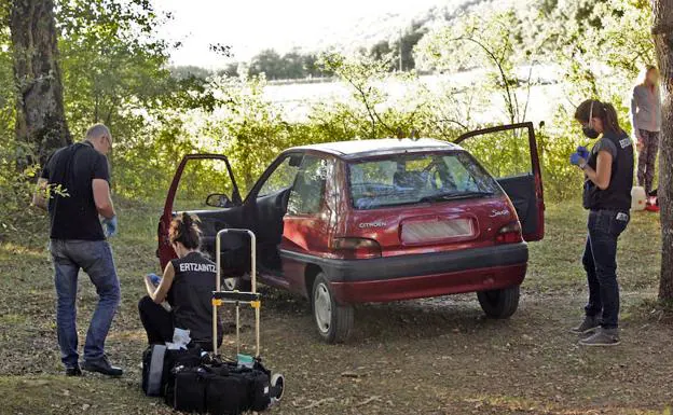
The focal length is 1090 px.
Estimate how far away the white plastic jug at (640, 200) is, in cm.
1151.6
